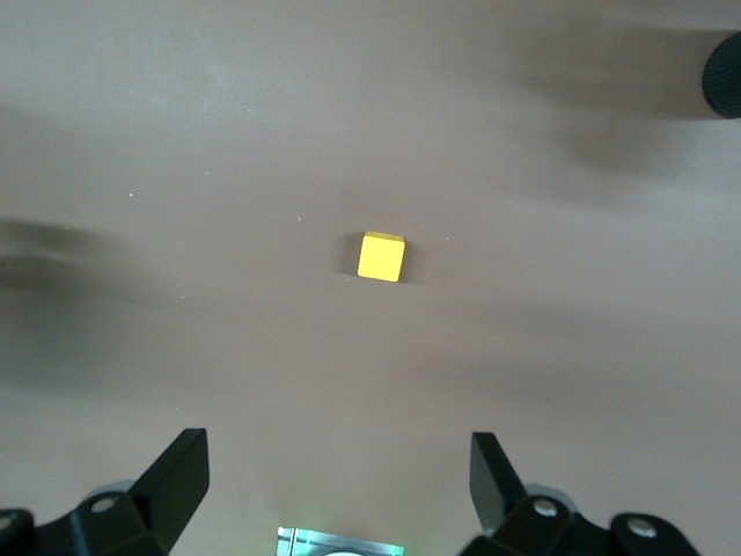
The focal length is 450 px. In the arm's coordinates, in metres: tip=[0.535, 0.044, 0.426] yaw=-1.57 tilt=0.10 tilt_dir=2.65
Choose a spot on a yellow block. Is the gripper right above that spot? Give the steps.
Yellow block: pixel (382, 251)
Where the gripper would land: (375, 265)
Offset right in the picture ≈ 0.009 m
Offset up in the picture ≈ 0.016 m
Picture right, in the arm's axes = (cos(yaw), sin(yaw)) = (cos(-1.57), sin(-1.57)) = (0.001, -1.000)
Picture up, in the arm's axes = (-sin(yaw), cos(yaw)) = (1.000, 0.001)
Move = offset right * picture right + offset up * picture up = 0.009 * (0.001, -1.000) + 0.016 * (1.000, 0.001) = (0.016, -0.009) m
New position = tip + move = (0.535, 0.044) + (0.016, -0.009) = (0.551, 0.035) m
Distance to move = sqrt(0.016^2 + (-0.009)^2) = 0.018 m
Lined up (within 0.02 m)? 0.018 < 0.02, so yes
